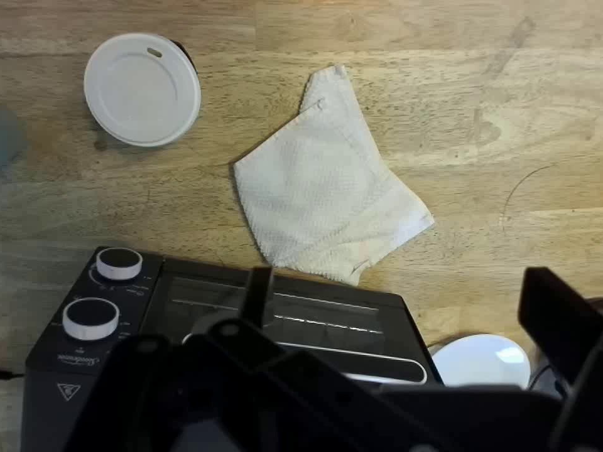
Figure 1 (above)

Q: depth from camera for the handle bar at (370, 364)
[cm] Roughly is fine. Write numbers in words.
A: Forty centimetres.
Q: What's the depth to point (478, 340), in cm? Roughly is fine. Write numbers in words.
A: Sixty-two centimetres.
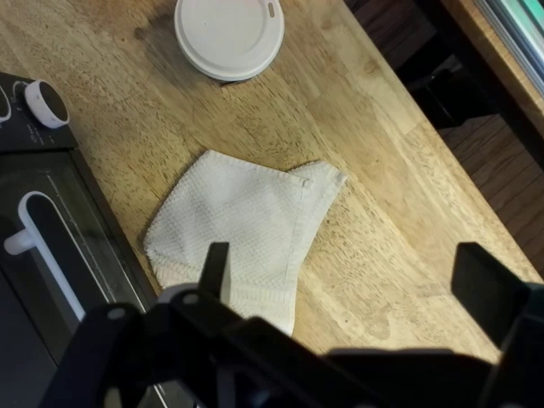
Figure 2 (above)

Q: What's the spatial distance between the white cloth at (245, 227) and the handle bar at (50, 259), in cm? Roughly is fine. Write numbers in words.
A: Twenty-four centimetres.
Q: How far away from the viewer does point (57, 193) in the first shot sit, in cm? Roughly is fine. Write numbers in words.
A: Fifty-one centimetres.
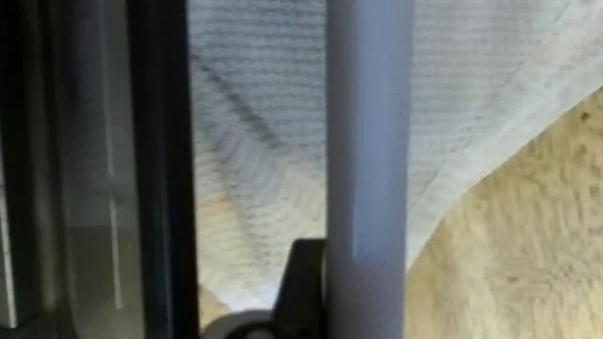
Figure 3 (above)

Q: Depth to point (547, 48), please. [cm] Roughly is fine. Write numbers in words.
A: Twenty-nine centimetres.
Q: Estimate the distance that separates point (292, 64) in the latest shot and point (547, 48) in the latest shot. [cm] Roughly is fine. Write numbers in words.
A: Ten centimetres.
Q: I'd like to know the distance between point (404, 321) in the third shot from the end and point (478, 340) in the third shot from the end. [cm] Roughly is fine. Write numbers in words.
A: Sixteen centimetres.
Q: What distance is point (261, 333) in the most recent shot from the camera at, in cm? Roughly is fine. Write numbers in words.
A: Twelve centimetres.
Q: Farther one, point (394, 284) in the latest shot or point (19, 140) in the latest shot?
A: Point (19, 140) in the latest shot.
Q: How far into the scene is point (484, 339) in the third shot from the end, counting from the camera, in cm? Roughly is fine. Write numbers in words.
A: Sixty-two centimetres.
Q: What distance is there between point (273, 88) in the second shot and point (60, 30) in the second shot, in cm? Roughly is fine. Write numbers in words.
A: Twenty-three centimetres.
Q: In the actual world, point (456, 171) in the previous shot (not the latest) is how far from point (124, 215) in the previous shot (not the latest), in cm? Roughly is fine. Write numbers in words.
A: Thirty-nine centimetres.
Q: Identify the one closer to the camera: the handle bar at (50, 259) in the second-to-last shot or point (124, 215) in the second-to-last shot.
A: The handle bar at (50, 259) in the second-to-last shot.
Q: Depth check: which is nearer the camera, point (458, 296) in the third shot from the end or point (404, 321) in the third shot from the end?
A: Point (404, 321) in the third shot from the end.
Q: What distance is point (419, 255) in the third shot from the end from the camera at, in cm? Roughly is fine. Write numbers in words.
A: Fifty-eight centimetres.
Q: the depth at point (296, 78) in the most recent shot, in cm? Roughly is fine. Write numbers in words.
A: Twenty-nine centimetres.
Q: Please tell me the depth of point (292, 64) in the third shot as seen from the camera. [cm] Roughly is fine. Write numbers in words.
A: Twenty-nine centimetres.
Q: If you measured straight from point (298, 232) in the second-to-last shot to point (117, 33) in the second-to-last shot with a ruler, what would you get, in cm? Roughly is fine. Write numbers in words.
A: Twenty-nine centimetres.
